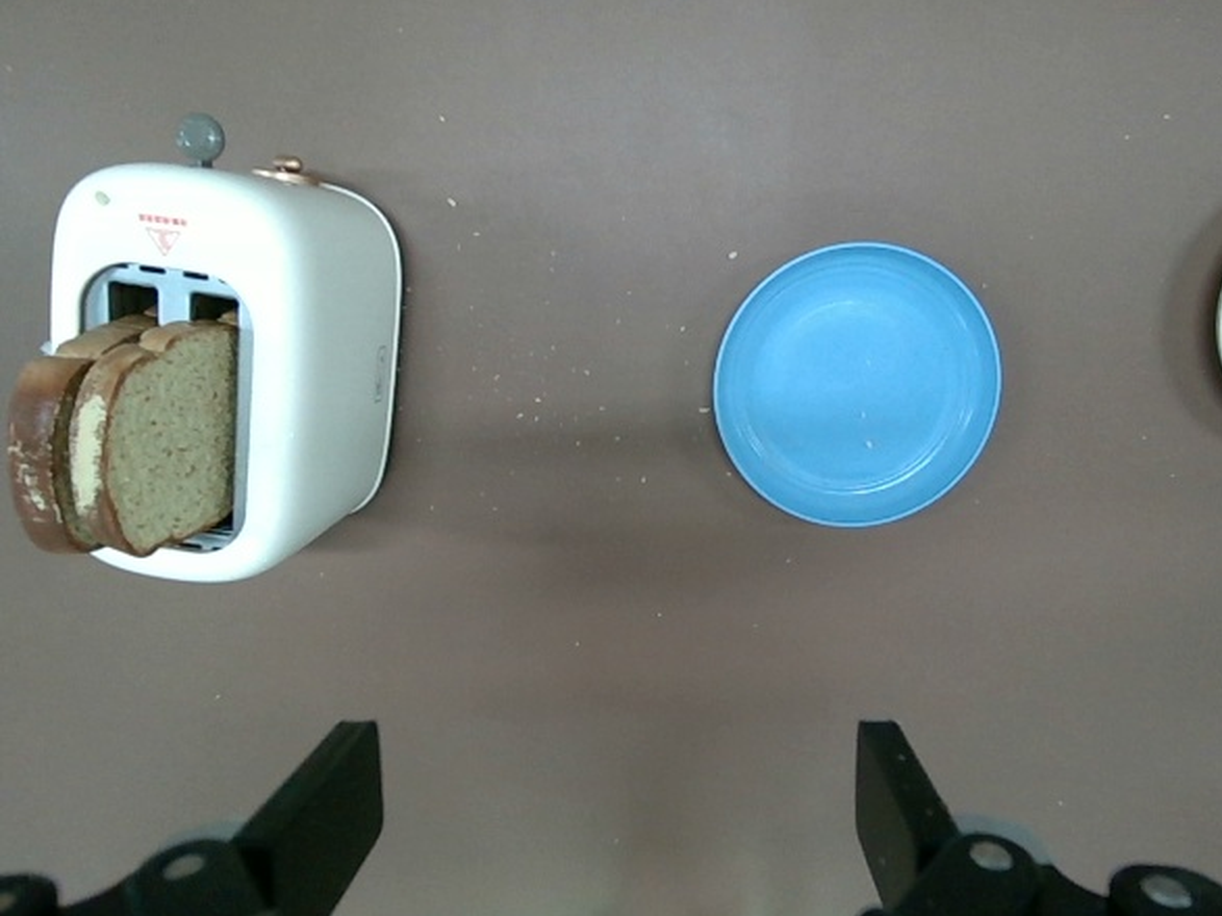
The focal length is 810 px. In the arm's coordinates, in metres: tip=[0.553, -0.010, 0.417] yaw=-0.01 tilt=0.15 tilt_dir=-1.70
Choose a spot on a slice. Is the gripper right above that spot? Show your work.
Slice: pixel (155, 411)
Spot straight below the gripper: (668, 375)
Error right in the image ≈ -0.238 m
Error up in the image ≈ 0.024 m (as if seen from straight overhead; perspective puts the point's pixel below the landing spot)
Image right, in the arm's axes = (cos(yaw), sin(yaw)) = (cos(-0.01), sin(-0.01)) = (1.000, -0.010)
Image up, in the arm's axes = (-sin(yaw), cos(yaw)) = (0.010, 1.000)
Move = error right · image right + error up · image up = -0.238 · (1.000, -0.010) + 0.024 · (0.010, 1.000) = (-0.238, 0.026) m
New position = tip + move = (0.553, -0.010) + (-0.238, 0.026) = (0.315, 0.016) m
Distance to move = √((-0.238)² + 0.026²) = 0.239 m
Lined up (within 0.02 m)? 0.239 ≥ 0.02, so no
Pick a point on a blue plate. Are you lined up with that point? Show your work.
Blue plate: pixel (858, 361)
Spot straight below the gripper: (668, 375)
Error right in the image ≈ 0.134 m
Error up in the image ≈ 0.009 m
Image right, in the arm's axes = (cos(yaw), sin(yaw)) = (cos(-0.01), sin(-0.01)) = (1.000, -0.010)
Image up, in the arm's axes = (-sin(yaw), cos(yaw)) = (0.010, 1.000)
Move = error right · image right + error up · image up = 0.134 · (1.000, -0.010) + 0.009 · (0.010, 1.000) = (0.134, 0.008) m
New position = tip + move = (0.553, -0.010) + (0.134, 0.008) = (0.687, -0.002) m
Distance to move = √(0.134² + 0.008²) = 0.134 m
Lined up (within 0.02 m)? 0.134 ≥ 0.02, so no
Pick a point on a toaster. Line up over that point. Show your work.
Toaster: pixel (279, 246)
Spot straight below the gripper: (668, 375)
Error right in the image ≈ -0.192 m
Error up in the image ≈ 0.097 m
Image right, in the arm's axes = (cos(yaw), sin(yaw)) = (cos(-0.01), sin(-0.01)) = (1.000, -0.010)
Image up, in the arm's axes = (-sin(yaw), cos(yaw)) = (0.010, 1.000)
Move = error right · image right + error up · image up = -0.192 · (1.000, -0.010) + 0.097 · (0.010, 1.000) = (-0.191, 0.099) m
New position = tip + move = (0.553, -0.010) + (-0.191, 0.099) = (0.362, 0.089) m
Distance to move = √((-0.191)² + 0.099²) = 0.215 m
Lined up already (within 0.02 m)? 0.215 ≥ 0.02, so no
